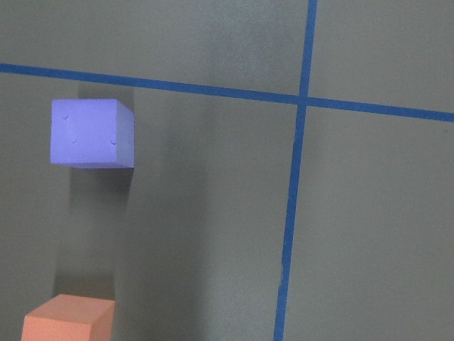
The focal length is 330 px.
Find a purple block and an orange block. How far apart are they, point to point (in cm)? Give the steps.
Purple block: pixel (92, 133), depth ≈ 30.5 cm
Orange block: pixel (67, 318), depth ≈ 29.6 cm
Gap across the image ≈ 17.0 cm
Depth gap = 30.5 - 29.6 = 0.9 cm
Total distance = sqrt(gap across the image^2 + depth gap^2) = sqrt(17.0^2 + 0.9^2) = 17.0 cm
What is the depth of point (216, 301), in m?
0.36
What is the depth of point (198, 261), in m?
0.36
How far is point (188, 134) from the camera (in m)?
0.37
